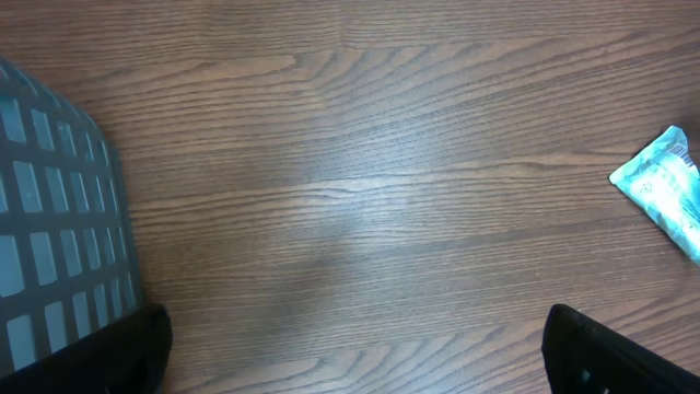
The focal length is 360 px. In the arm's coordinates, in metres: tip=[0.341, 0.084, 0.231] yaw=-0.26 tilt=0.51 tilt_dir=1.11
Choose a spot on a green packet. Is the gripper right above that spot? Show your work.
Green packet: at (657, 178)
Going straight down, the gripper lands at: (321, 246)
Offset right in the image ≈ 0.345 m
Offset up in the image ≈ 0.069 m
Image right, in the arm's axes = (cos(yaw), sin(yaw)) = (cos(-0.26), sin(-0.26)) = (0.966, -0.257)
Image up, in the arm's axes = (-sin(yaw), cos(yaw)) = (0.257, 0.966)
Move = offset right × image right + offset up × image up = 0.345 × (0.966, -0.257) + 0.069 × (0.257, 0.966) = (0.351, -0.022) m
Goal = tip + move = (0.341, 0.084) + (0.351, -0.022) = (0.692, 0.062) m
Length of the move = √(0.351² + (-0.022)²) = 0.352 m
Lined up (within 0.02 m)? 0.352 ≥ 0.02, so no
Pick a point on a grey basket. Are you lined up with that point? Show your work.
Grey basket: at (69, 268)
Going straight down, the gripper lands at: (321, 246)
Offset right in the image ≈ -0.145 m
Offset up in the image ≈ -0.002 m
Image right, in the arm's axes = (cos(yaw), sin(yaw)) = (cos(-0.26), sin(-0.26)) = (0.966, -0.257)
Image up, in the arm's axes = (-sin(yaw), cos(yaw)) = (0.257, 0.966)
Move = offset right × image right + offset up × image up = -0.145 × (0.966, -0.257) + (-0.002) × (0.257, 0.966) = (-0.141, 0.035) m
Goal = tip + move = (0.341, 0.084) + (-0.141, 0.035) = (0.200, 0.119) m
Length of the move = √((-0.141)² + 0.035²) = 0.145 m
Lined up (within 0.02 m)? 0.145 ≥ 0.02, so no
